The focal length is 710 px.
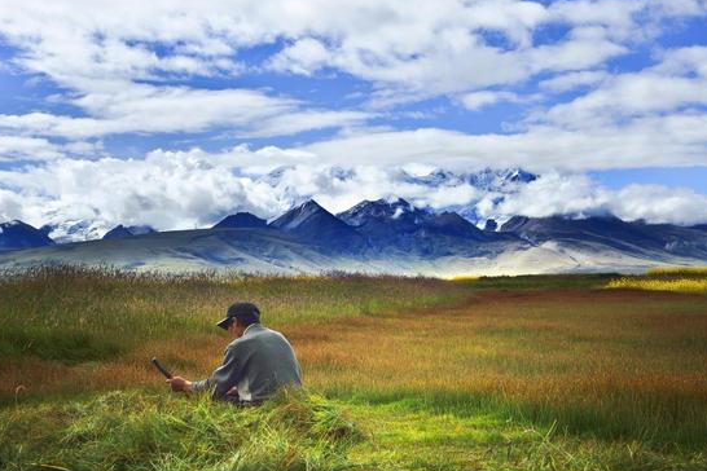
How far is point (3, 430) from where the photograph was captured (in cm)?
747

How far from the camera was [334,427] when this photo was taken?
8595mm

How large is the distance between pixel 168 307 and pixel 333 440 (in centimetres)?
1672

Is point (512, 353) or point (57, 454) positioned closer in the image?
point (57, 454)

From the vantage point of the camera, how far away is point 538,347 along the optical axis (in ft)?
63.5

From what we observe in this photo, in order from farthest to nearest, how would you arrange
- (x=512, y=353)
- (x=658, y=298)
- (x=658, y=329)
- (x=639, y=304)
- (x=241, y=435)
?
(x=658, y=298) > (x=639, y=304) > (x=658, y=329) > (x=512, y=353) > (x=241, y=435)

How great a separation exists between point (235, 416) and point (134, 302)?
16701 mm

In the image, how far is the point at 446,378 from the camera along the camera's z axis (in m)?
13.5

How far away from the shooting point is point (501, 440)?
8988 mm

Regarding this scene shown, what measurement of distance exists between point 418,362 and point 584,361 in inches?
151

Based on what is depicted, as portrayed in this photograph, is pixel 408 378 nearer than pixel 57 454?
No

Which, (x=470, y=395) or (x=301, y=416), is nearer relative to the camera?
(x=301, y=416)

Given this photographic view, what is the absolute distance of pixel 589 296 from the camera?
157 ft

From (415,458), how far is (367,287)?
3391 cm

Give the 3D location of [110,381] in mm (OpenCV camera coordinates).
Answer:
(-4438, 2668, 13100)

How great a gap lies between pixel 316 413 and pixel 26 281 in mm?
18330

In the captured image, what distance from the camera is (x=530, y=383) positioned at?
12.5m

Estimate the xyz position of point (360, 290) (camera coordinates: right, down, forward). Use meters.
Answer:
(0.41, 3.10, 39.91)

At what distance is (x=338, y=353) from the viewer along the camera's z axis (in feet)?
55.3

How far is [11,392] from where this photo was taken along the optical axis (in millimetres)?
12248

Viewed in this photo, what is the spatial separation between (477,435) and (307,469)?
14.5 feet

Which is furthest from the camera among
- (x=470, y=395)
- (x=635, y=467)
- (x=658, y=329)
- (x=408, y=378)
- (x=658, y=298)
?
(x=658, y=298)

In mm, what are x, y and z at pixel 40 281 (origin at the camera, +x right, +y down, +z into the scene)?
(-10451, 1544, 24047)
